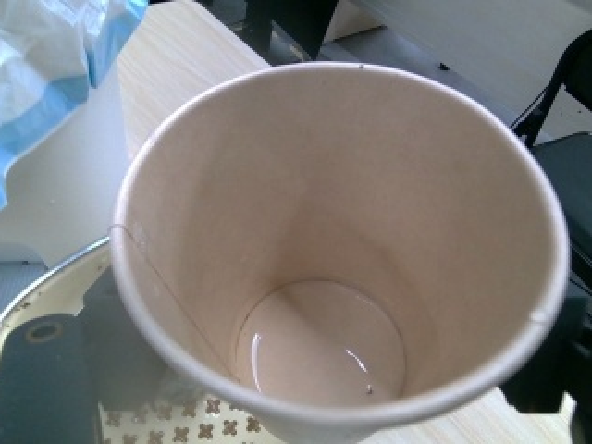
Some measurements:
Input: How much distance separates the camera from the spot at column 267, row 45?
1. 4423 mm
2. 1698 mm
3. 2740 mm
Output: 2
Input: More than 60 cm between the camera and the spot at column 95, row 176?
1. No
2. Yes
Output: 1
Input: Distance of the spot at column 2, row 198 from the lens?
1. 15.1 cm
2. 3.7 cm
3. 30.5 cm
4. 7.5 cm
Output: 1
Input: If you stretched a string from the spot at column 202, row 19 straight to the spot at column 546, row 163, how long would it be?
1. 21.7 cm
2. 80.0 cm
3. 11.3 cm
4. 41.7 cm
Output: 2
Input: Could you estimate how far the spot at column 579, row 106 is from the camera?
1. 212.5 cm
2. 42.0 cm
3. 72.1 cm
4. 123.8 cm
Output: 4
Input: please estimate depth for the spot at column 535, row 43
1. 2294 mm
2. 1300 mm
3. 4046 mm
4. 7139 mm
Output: 2
